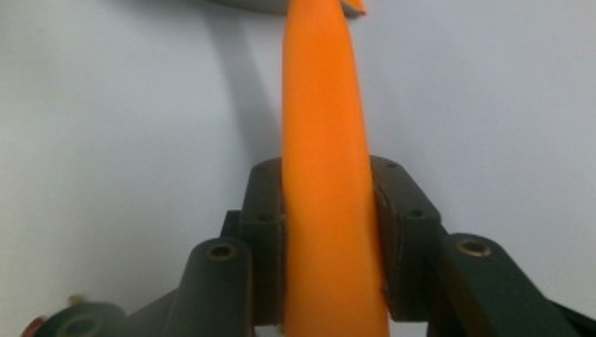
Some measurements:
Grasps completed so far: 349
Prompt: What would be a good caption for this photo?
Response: A robot gripper holds a long, smooth orange object above a pale surface.

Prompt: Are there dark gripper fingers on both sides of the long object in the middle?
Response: Yes, on both sides.

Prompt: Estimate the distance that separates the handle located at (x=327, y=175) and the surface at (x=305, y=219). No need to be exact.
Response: 1 centimetre

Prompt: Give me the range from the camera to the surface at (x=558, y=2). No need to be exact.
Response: 25 centimetres

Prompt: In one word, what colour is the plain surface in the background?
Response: White

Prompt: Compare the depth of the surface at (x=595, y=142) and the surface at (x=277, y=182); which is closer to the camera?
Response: The surface at (x=277, y=182)

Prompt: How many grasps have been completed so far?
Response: 349 grasps

